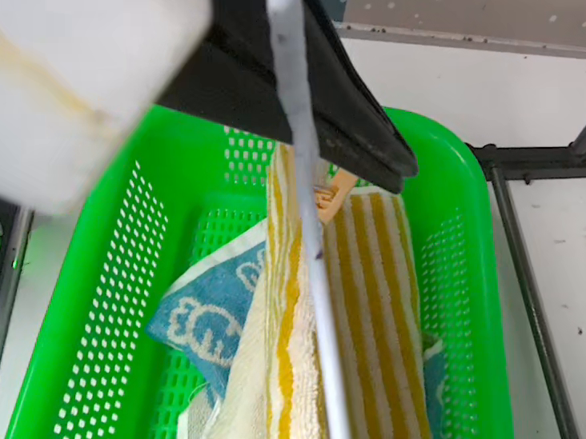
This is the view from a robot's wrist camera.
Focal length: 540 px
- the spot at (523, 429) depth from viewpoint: 40.0cm.
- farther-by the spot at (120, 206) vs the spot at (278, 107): 23.2cm.
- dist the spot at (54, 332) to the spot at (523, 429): 32.9cm.
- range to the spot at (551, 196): 50.6cm.
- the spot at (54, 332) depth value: 32.0cm.
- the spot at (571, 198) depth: 50.7cm.
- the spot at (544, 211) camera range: 49.6cm.
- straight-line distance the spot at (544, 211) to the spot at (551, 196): 2.2cm.
